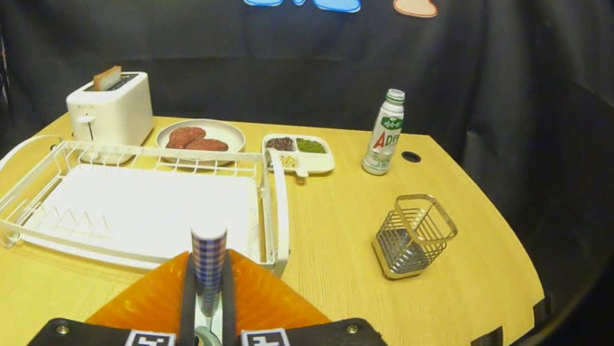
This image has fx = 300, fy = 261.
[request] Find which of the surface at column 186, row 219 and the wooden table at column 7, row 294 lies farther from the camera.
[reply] That's the surface at column 186, row 219.
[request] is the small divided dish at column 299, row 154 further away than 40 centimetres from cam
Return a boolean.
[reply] true
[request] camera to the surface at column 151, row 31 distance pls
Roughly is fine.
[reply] Approximately 0.66 metres.
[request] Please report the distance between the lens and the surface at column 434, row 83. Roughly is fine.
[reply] I'd estimate 0.94 metres.
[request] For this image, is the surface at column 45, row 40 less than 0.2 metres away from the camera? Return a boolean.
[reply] false
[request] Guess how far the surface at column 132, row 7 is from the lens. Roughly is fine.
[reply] Somewhere near 0.60 metres.
